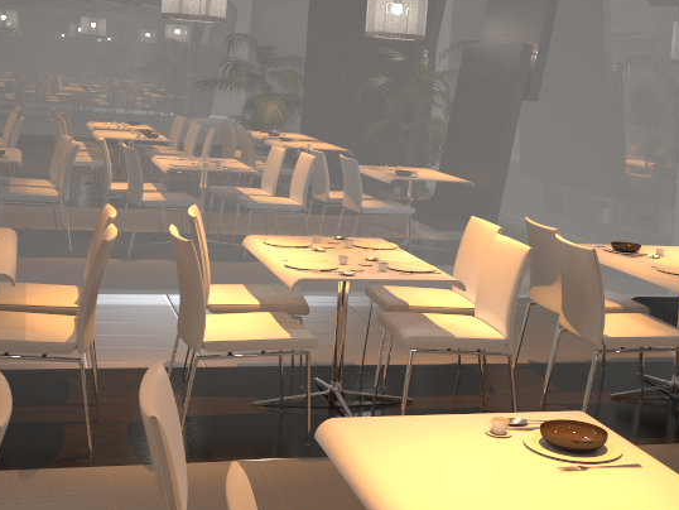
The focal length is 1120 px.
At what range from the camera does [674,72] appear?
324 inches

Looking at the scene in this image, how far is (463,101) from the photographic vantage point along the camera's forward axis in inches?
308

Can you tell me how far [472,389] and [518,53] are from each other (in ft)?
9.71

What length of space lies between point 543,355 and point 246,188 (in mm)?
2261

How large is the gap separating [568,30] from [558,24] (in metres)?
0.10

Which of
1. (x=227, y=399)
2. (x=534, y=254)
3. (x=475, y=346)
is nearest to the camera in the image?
(x=475, y=346)

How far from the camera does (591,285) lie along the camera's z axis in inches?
207

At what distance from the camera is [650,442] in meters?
5.21

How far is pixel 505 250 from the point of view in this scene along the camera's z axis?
17.4ft

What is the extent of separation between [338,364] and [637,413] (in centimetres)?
155

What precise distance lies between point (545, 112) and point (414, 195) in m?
1.16

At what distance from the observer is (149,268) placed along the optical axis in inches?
293

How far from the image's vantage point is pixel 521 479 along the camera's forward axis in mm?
2548

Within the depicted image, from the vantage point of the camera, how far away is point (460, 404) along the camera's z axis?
563 centimetres

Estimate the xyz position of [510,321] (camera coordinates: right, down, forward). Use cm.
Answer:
(78, 30, 507)

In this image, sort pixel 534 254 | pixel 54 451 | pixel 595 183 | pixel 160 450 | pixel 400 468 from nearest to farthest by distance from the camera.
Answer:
pixel 160 450
pixel 400 468
pixel 54 451
pixel 534 254
pixel 595 183

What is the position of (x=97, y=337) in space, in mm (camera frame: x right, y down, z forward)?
(-1361, 457, 6495)

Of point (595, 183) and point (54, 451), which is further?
point (595, 183)

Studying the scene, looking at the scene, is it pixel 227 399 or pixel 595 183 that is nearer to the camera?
pixel 227 399

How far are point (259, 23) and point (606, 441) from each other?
515 cm

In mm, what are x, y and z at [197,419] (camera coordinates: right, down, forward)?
(-631, 729, 5153)

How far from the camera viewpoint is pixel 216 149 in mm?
7423

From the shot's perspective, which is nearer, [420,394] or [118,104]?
[420,394]
